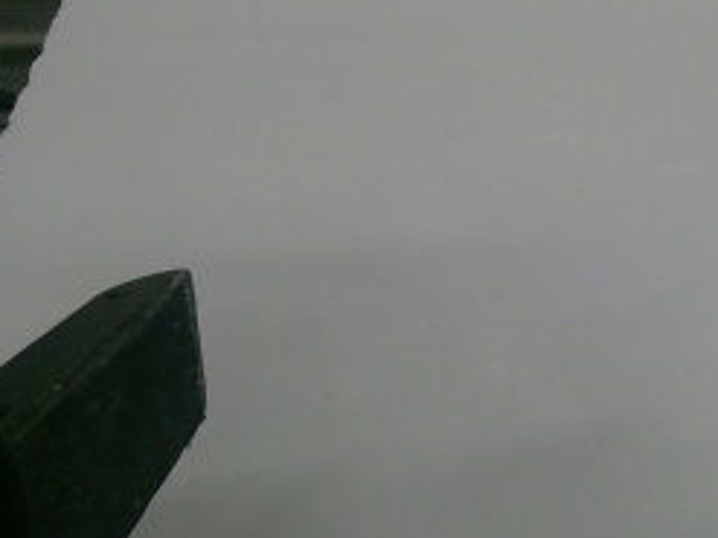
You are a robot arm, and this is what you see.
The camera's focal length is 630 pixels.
The distance between the lens and pixel [681, 222] is twenty-one centimetres.
Measured in 3D, the distance from pixel [344, 283] to pixel [687, 199] is thirteen centimetres.
Pixel [635, 1] and pixel [513, 530] are thirty centimetres apart.
Looking through the camera, pixel [684, 254] is about twenty centimetres away.
Pixel [513, 530] has a depth from the camera of fourteen centimetres.
Between pixel [437, 109] and pixel [635, 1], the one closer to the camera is pixel [437, 109].
